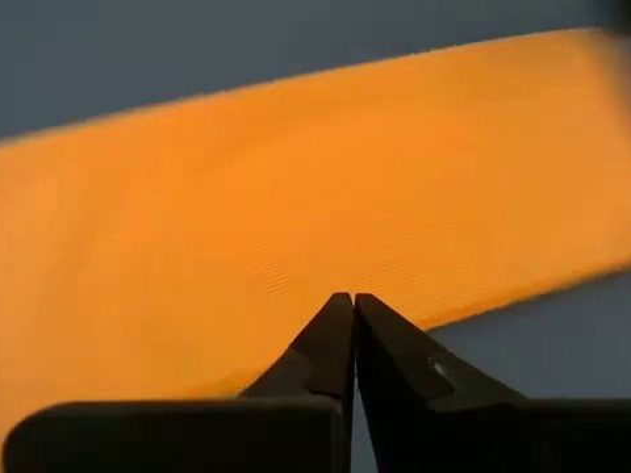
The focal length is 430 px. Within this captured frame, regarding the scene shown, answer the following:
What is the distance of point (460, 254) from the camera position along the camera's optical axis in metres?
0.207

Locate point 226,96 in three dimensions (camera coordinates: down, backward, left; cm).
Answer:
(-7.6, -23.0, 4.8)

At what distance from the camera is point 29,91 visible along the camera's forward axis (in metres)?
0.232

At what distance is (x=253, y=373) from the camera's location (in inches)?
7.05

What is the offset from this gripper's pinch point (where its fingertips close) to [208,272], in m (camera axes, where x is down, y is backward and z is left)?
(-0.003, -0.086, 0.059)

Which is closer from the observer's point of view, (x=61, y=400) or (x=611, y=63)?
(x=61, y=400)

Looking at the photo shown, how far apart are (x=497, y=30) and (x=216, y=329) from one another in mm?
252

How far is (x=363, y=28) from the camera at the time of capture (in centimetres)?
26.6

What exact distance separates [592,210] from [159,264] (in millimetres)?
219

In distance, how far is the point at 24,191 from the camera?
205 millimetres

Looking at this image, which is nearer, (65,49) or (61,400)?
(61,400)

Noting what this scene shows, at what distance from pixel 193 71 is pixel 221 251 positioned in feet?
0.378

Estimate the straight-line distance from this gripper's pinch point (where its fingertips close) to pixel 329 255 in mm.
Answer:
93

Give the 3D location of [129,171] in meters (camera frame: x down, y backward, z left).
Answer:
(-0.033, -0.212, 0.093)

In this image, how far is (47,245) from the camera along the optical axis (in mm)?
195

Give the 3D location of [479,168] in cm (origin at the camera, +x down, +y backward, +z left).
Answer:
(-3.6, -22.4, -8.6)

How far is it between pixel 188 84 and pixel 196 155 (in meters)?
0.052

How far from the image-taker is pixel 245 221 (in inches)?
8.09

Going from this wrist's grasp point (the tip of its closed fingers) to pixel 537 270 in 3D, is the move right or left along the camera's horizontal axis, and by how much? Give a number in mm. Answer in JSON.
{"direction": "right", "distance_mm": 98}

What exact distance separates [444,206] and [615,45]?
0.176m

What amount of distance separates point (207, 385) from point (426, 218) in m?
0.128

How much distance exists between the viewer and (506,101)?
0.241 metres

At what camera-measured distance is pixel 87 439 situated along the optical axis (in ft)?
0.117

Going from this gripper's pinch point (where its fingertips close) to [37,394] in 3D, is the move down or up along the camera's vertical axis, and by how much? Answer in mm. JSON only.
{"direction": "down", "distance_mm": 45}
